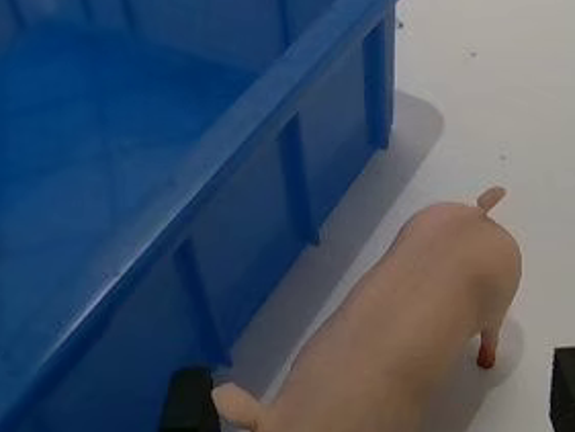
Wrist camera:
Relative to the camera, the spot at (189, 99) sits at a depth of 30cm.
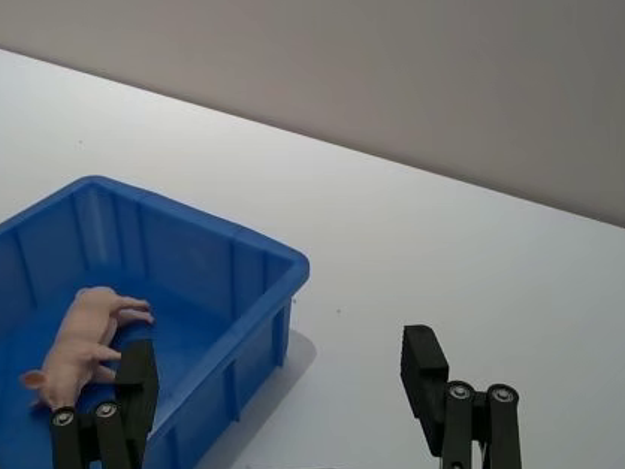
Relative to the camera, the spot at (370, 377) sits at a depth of 37cm.
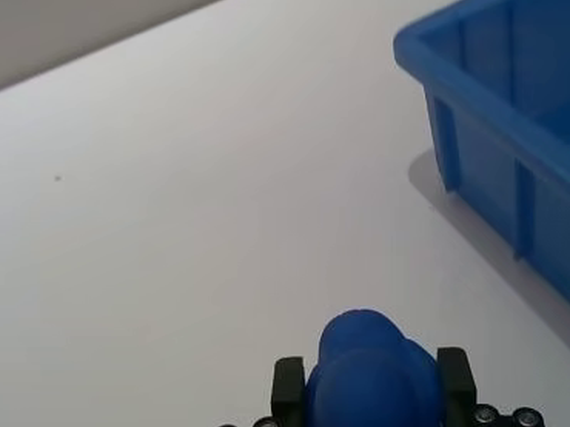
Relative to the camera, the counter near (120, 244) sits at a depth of 28cm.
